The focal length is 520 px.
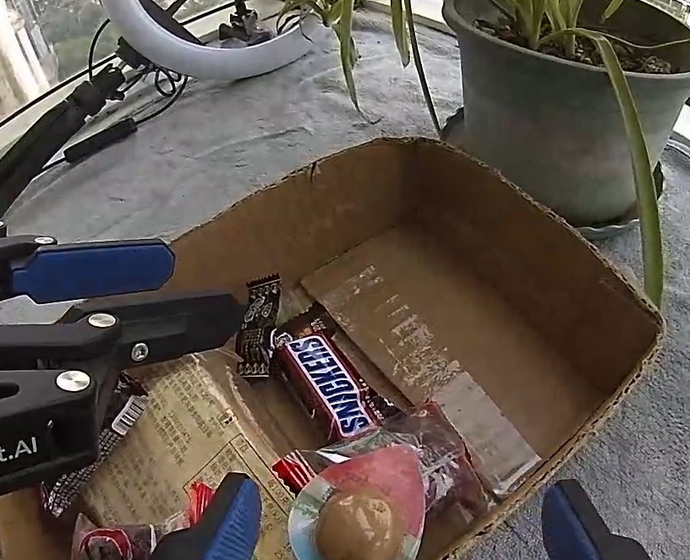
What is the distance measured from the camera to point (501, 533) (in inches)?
7.40

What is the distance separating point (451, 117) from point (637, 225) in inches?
5.72

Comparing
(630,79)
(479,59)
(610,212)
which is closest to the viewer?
(630,79)

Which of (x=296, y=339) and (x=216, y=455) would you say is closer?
(x=216, y=455)

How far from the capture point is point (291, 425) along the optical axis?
220mm

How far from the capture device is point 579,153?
0.244m

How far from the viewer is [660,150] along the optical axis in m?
0.254

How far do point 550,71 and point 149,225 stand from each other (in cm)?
26.6

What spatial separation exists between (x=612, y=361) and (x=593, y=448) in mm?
42

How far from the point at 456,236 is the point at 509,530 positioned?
15.2 cm

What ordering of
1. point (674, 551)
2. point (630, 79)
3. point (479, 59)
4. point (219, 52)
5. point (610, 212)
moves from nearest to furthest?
1. point (674, 551)
2. point (630, 79)
3. point (479, 59)
4. point (610, 212)
5. point (219, 52)

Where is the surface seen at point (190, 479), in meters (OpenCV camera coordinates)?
(-0.057, 0.070, 0.173)

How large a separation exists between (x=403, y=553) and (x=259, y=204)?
0.557ft

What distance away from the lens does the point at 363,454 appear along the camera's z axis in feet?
0.497

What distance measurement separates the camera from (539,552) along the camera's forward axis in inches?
7.08

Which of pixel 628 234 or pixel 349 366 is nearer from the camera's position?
pixel 349 366

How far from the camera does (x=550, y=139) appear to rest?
0.246 metres

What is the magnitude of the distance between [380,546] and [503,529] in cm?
8.5

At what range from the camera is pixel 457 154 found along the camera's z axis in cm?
24.4

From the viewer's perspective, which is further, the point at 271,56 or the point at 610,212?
the point at 271,56

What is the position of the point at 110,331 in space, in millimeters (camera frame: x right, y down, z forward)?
(-54, 10, 111)

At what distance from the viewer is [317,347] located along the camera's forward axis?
23.2 centimetres

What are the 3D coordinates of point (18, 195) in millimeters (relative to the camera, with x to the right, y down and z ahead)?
(-279, -81, 378)
